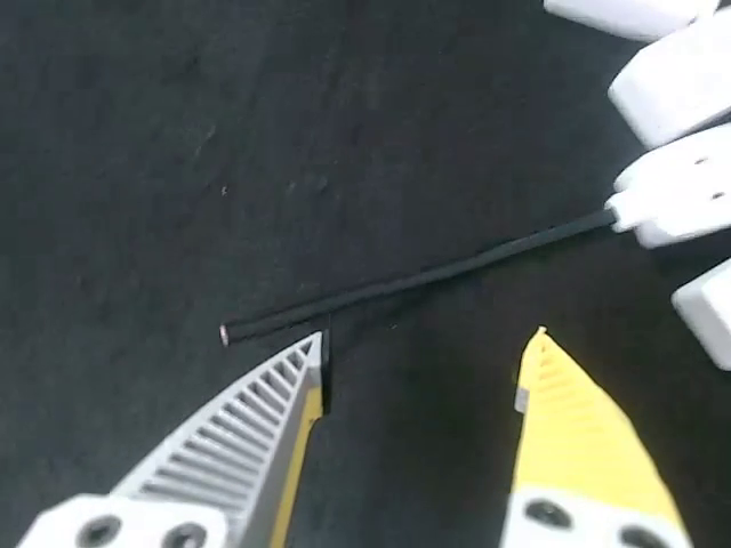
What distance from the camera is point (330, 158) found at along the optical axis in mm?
179

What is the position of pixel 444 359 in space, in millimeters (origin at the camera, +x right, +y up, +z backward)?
(29, -29, -165)

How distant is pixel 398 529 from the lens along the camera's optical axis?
0.156m

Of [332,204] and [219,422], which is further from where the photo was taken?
[332,204]

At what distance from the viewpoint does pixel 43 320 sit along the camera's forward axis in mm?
170

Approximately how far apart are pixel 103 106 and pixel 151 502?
0.153m

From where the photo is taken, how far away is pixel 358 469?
0.160 metres

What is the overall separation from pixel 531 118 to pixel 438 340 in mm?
84

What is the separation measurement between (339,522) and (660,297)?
0.405 ft

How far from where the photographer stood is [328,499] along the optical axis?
0.519 ft

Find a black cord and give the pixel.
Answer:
(411, 280)

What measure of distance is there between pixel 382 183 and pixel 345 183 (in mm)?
12

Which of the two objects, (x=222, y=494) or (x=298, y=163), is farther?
(x=298, y=163)

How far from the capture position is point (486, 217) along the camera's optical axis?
0.174 meters

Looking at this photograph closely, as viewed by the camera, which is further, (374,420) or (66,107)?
(66,107)

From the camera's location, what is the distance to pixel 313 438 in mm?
162

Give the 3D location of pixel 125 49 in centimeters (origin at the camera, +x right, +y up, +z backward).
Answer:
(-8.3, 7.9, -18.9)

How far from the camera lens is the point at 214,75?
18.6 cm
